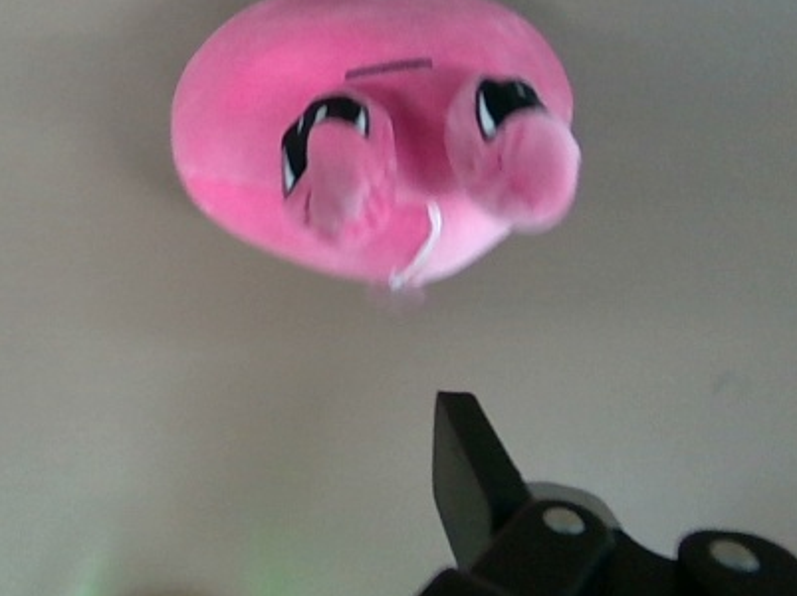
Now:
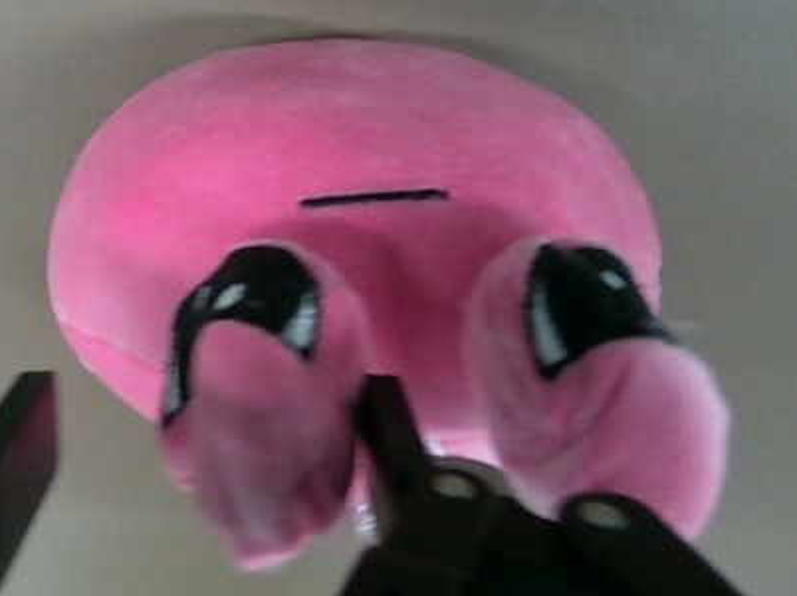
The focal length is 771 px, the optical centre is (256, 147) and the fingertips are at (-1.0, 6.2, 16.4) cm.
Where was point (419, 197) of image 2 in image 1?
[415, 65]
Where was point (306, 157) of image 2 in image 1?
[346, 47]
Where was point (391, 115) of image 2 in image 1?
[394, 20]
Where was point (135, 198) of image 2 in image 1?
[241, 85]
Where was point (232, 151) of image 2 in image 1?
[300, 49]
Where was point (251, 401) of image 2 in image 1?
[342, 157]
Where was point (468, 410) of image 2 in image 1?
[451, 180]
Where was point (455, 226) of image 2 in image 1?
[437, 79]
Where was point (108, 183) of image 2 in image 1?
[217, 80]
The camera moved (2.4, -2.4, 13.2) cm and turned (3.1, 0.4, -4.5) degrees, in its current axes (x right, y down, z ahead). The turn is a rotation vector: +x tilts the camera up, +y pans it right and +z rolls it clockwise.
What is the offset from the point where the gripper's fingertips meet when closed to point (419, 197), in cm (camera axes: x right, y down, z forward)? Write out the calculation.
Match in image 1: (415, 65)
Lens distortion: small
Without the rotation = (415, 65) rotated by (-3.1, -0.4, 4.5) degrees = (413, 119)
Disparity in y = 119 - 197 = -78 px
Pixels from centre = 119 - 147 = -28 px
Depth = (focal length × move down - pixels from centre × move ahead) / disparity = (771 × (-2.4) - (-28) × 13.2) / (-78) = (-1850.4 - (-369.6)) / (-78) = -1480.8 / (-78) = 19.0 cm
Right of the camera = (x - centre x) × depth / focal length = (419 - 256) × 19.0 / 771 = 4.0 cm
Down from the camera = (y - centre y) × depth / focal length = (197 - 147) × 19.0 / 771 = 1.2 cm
Offset = (right, down, depth) - fingertips = (4.0, 1.2, 19.0) - (-1.0, 6.2, 16.4) = (5.0, -5.0, 2.6) cm
Would closing now pinch that exact spot? no
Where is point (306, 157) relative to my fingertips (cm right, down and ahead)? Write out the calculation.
Match in image 1: (346, 47)
Lens distortion: small
Without the rotation = (346, 47) rotated by (-3.1, -0.4, 4.5) degrees = (346, 96)
Disparity in y = 96 - 157 = -61 px
Pixels from centre = 96 - 147 = -51 px
Depth = (focal length × move down - pixels from centre × move ahead) / disparity = (771 × (-2.4) - (-51) × 13.2) / (-61) = (-1850.4 - (-673.2)) / (-61) = -1177.2 / (-61) = 19.3 cm
Right of the camera = (x - centre x) × depth / focal length = (306 - 256) × 19.3 / 771 = 1.3 cm
Down from the camera = (y - centre y) × depth / focal length = (157 - 147) × 19.3 / 771 = 0.3 cm
Offset = (right, down, depth) - fingertips = (1.3, 0.3, 19.3) - (-1.0, 6.2, 16.4) = (2.3, -5.9, 2.9) cm
Would closing now pinch that exact spot? no
